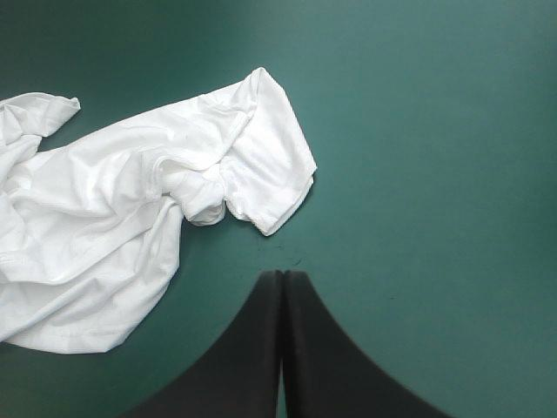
Report the depth value at the surface at 121,261.
a) 16.0 inches
b) 59.3 inches
c) 8.3 inches
d) 30.8 inches
a)
What's nearer the camera in this picture, the surface at 506,324 or the surface at 346,176?
a) the surface at 506,324
b) the surface at 346,176
a)
What distance is the surface at 54,83 from the camera at?
a) 35.2 inches
b) 20.5 inches
b)
The surface at 184,94 vs the surface at 291,266: is the first one nearer the camera?
a) Yes
b) No
b)
Guess how far the surface at 311,266 is from the lens.
a) 8.2 inches
b) 15.7 inches
b)
